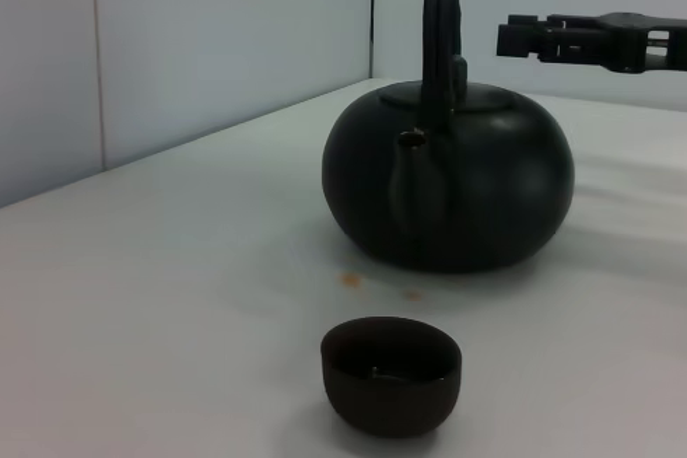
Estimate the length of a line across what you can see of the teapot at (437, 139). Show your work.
Physical size ≈ 11.6 cm
Endpoints: (332, 212), (510, 91)
Size in pixels = √((510 - 332)² + (212 - 91)²) = 215 px
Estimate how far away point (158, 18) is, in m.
0.667
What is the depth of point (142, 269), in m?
0.462
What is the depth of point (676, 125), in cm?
75.0
